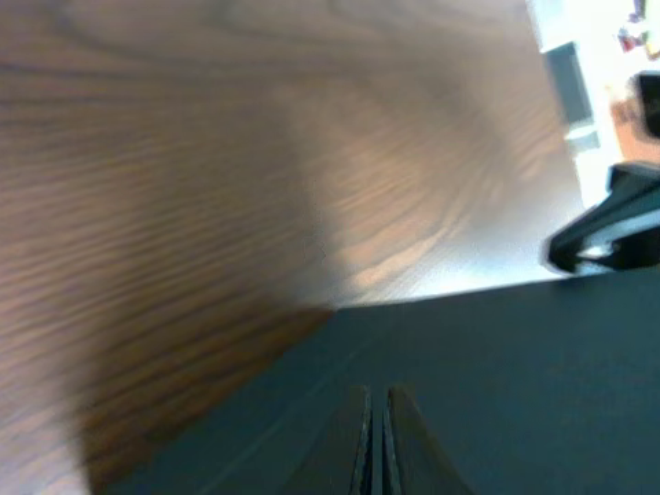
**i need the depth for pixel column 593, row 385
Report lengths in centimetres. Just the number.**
14.9

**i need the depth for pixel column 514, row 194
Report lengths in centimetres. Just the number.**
62.3

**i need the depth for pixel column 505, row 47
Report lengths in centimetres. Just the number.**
67.2

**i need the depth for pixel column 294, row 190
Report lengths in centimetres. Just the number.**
35.9

